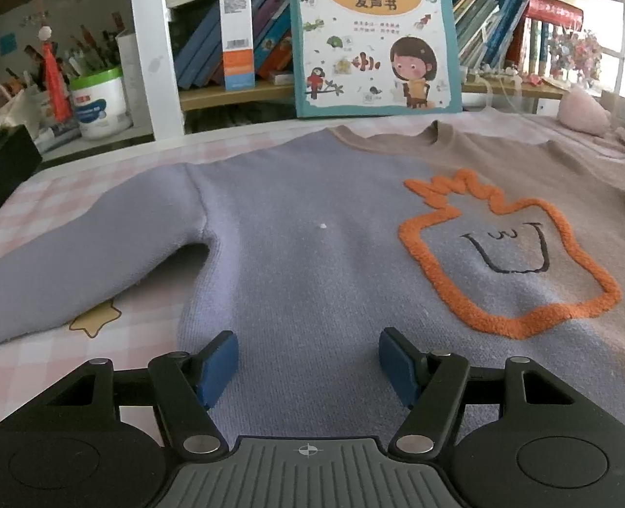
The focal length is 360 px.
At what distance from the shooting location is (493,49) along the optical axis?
1.751 feet

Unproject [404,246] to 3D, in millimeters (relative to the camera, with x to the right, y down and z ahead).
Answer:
(55, -4, 214)

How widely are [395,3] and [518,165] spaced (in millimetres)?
286

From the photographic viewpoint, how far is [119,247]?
0.684 ft

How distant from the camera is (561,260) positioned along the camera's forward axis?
0.654ft

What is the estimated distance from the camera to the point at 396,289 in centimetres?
18.5

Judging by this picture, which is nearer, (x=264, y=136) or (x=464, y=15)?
(x=264, y=136)

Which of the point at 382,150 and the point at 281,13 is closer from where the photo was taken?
the point at 382,150

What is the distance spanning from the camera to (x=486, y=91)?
0.503m

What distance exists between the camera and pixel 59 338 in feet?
0.549

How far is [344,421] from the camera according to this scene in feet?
0.414

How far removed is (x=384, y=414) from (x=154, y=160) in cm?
34.8

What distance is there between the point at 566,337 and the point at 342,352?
4.46 inches

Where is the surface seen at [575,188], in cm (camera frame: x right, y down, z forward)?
(25.3, -6.2, 27.8)

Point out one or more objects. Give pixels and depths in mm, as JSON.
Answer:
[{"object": "pink checked cloth", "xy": [10, 379], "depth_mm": 140}, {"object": "sweater", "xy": [319, 254], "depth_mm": 209}]

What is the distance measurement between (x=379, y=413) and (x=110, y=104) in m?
0.506

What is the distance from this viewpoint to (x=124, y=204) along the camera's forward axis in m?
0.241

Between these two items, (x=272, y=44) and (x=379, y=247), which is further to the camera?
(x=272, y=44)
